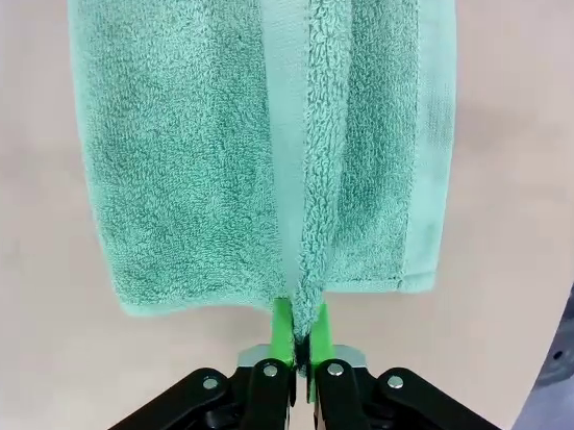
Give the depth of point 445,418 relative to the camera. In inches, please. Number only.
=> 3.2
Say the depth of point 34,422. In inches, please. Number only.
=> 10.2
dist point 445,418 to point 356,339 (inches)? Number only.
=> 5.1
